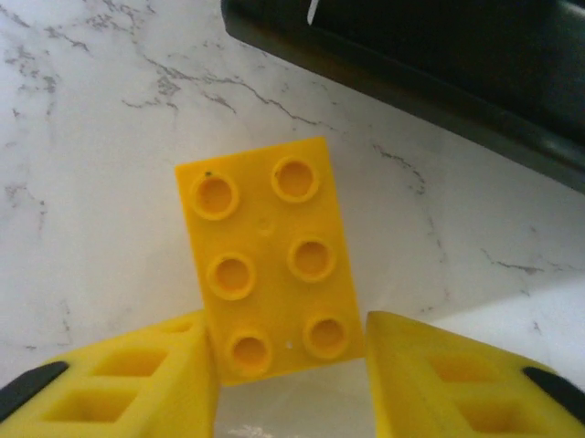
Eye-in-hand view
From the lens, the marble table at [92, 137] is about 0.09 m away.
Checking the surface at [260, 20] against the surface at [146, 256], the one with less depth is the surface at [260, 20].
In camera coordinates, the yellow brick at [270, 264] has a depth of 0.08 m.
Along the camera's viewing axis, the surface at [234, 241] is 0.08 m out.
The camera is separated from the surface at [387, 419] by 0.07 m.
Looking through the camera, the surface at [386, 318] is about 0.08 m away.
